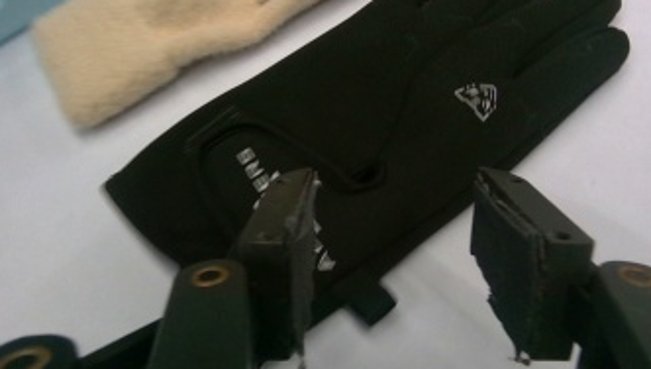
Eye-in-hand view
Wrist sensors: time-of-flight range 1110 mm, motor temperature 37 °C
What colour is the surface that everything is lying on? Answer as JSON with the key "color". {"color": "white"}
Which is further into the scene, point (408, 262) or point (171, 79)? point (171, 79)
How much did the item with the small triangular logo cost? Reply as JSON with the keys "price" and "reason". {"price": null, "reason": "The photo doesn't show what it cost."}
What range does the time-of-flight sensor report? 1110 mm
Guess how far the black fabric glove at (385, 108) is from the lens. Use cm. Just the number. 15.6
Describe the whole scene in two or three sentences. A dark glove with pale printed markings lies diagonally on a white surface, with the two jaws of a gripper in front of it. A fuzzy cream-coloured item is partly visible at the upper left, and a bit of blue shows in the top left corner.
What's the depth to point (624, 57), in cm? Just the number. 16.0
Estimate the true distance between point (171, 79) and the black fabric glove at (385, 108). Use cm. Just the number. 10.3
